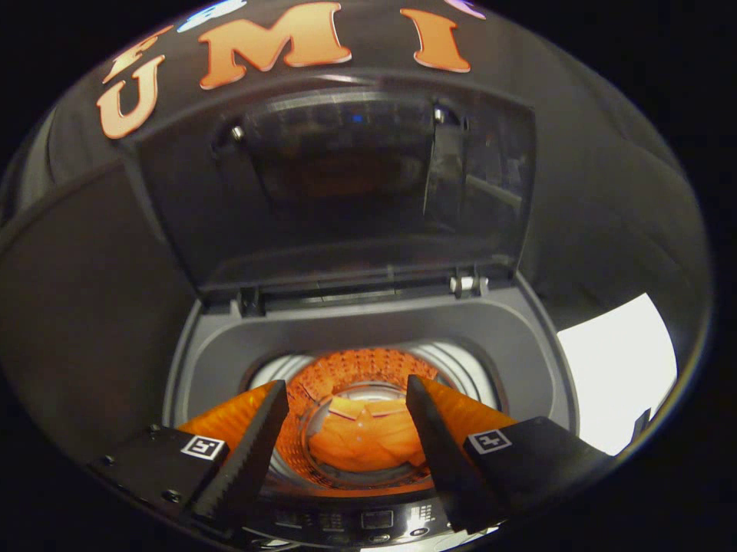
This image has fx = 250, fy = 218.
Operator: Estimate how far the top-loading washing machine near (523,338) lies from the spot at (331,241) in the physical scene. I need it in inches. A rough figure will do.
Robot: That's roughly 10 in.
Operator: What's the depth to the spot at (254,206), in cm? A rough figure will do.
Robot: It's 23 cm away.
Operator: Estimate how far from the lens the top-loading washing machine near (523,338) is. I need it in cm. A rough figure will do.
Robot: That's 25 cm.
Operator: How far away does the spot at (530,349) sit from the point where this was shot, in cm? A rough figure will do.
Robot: Close to 23 cm.
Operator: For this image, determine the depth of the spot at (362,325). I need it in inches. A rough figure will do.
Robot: Somewhere near 12 in.
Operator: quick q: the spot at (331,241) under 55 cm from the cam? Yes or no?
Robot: Yes
